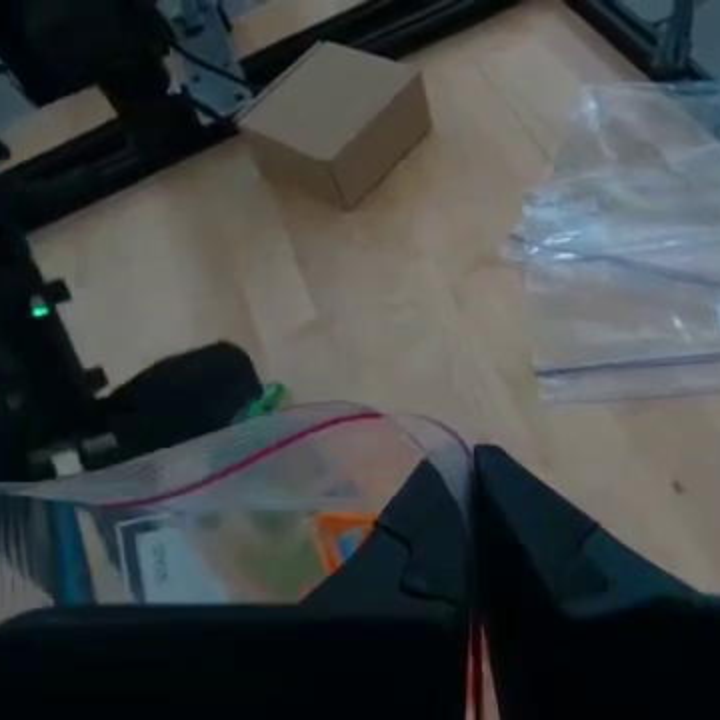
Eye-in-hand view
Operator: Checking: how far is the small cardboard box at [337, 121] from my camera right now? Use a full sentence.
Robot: The distance from the camera to the small cardboard box at [337, 121] is 18.4 in.
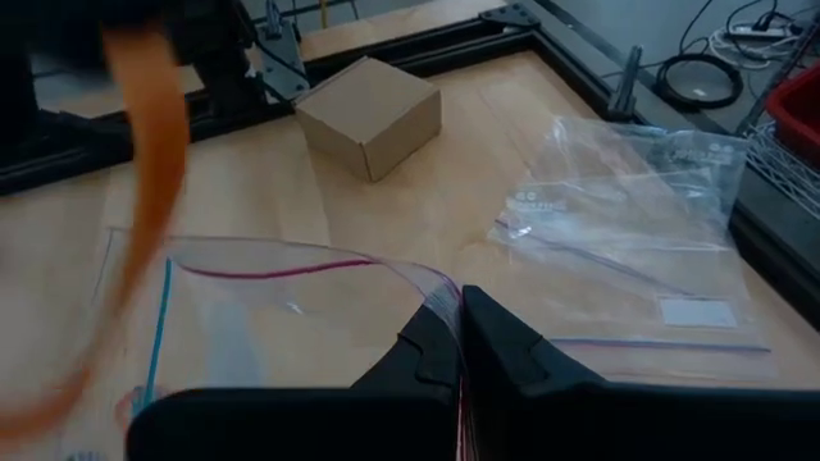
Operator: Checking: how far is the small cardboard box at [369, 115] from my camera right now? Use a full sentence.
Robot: The distance from the camera to the small cardboard box at [369, 115] is 15.3 in.
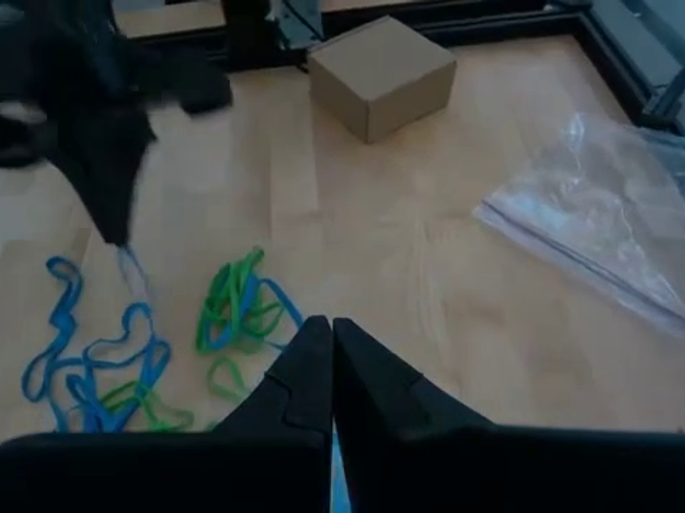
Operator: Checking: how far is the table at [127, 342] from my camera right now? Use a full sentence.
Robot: The distance from the camera to the table at [127, 342] is 14.3 in.
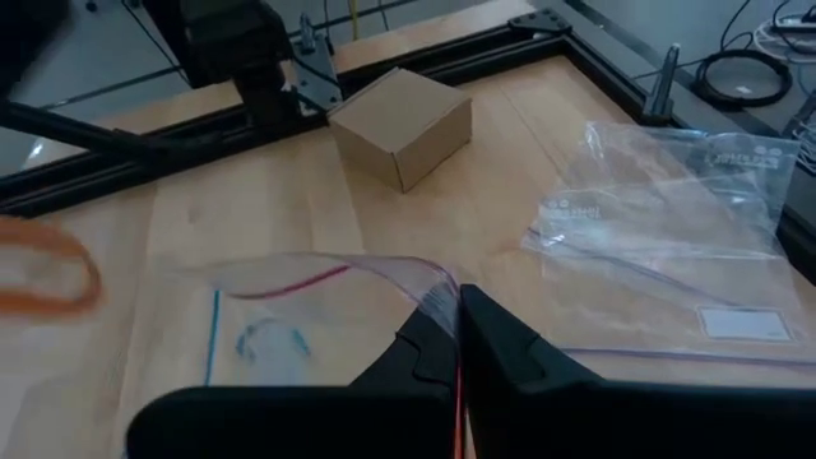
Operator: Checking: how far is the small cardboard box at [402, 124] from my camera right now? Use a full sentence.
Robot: The distance from the camera to the small cardboard box at [402, 124] is 15.6 in.
